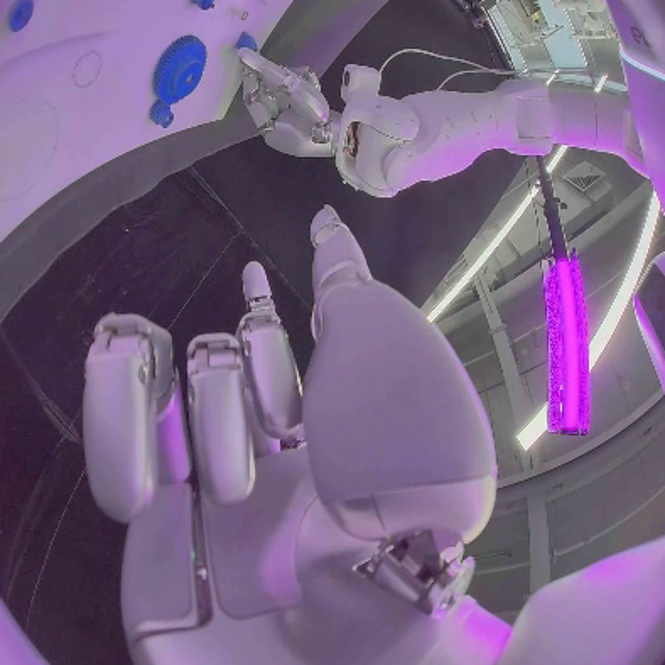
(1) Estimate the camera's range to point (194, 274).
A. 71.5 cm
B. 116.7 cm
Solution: A
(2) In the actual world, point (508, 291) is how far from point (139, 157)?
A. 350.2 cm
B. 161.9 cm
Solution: A
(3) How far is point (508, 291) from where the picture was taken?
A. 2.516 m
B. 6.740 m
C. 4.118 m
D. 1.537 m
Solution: A
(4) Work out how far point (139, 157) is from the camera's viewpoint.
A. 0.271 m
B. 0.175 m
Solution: B
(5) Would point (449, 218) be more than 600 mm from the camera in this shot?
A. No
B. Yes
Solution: B
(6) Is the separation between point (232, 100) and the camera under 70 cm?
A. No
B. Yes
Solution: B
